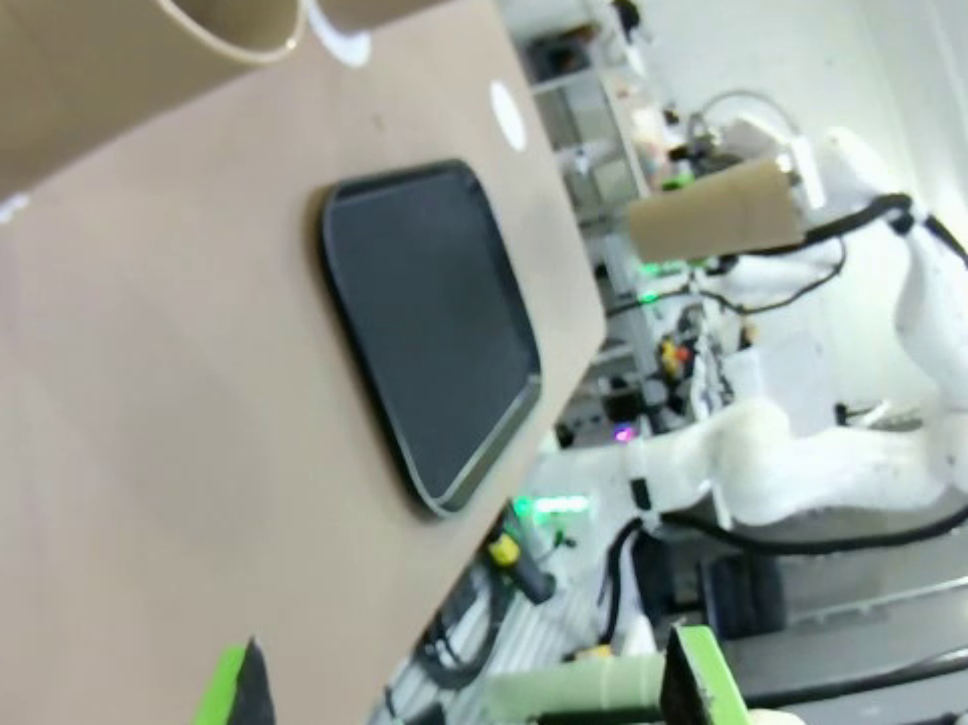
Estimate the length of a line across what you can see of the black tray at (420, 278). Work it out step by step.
True size ≈ 26.2 cm
Edge pixels: (385, 175), (488, 469)
Apparent size = √((488 − 385)² + (469 − 175)²) = 312 px
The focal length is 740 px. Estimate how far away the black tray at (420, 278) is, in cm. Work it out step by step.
Depth = focal length × true size ÷ apparent size = 740 × 26.2 ÷ 312 = 62.1 cm
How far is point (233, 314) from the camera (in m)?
0.40
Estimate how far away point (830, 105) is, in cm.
390.6
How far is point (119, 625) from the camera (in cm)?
29.4
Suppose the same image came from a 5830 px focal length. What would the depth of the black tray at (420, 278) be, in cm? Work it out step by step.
Depth = focal length × true size ÷ apparent size = 5830 × 26.2 ÷ 312 = 489.6 cm
